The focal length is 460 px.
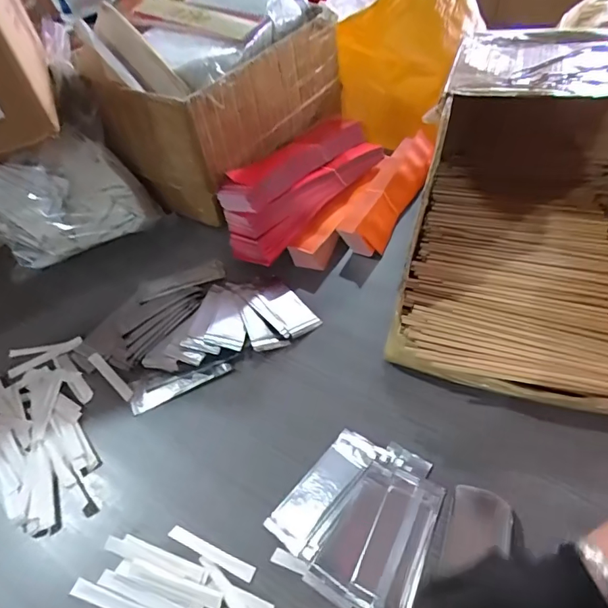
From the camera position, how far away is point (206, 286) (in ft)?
2.208

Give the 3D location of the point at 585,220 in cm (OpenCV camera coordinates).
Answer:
(39.1, -11.6, 61.2)

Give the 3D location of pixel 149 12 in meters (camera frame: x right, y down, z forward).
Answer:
(-0.270, -0.515, 0.816)

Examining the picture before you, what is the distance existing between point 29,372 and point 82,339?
2.76 inches

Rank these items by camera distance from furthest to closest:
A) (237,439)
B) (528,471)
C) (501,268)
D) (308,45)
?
1. (308,45)
2. (501,268)
3. (237,439)
4. (528,471)

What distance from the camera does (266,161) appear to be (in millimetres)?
760

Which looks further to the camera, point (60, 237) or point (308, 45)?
point (308, 45)

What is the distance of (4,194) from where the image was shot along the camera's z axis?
0.677m

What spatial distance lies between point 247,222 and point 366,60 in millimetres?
482

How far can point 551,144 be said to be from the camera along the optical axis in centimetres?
71.8

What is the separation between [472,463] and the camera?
467 millimetres

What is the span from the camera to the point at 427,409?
51.4cm

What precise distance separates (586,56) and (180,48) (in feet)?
1.962

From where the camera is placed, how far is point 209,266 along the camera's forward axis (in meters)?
0.712

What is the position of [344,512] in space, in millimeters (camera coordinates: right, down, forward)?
(39, 198, 444)

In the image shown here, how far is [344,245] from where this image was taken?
681 mm

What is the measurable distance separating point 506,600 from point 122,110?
2.365 feet

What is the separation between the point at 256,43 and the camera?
0.732 m

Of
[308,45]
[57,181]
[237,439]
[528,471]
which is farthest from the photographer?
[308,45]

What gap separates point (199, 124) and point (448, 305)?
41.8cm

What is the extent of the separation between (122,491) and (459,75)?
617 millimetres

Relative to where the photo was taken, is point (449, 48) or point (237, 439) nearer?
point (237, 439)

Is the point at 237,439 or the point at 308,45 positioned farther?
the point at 308,45
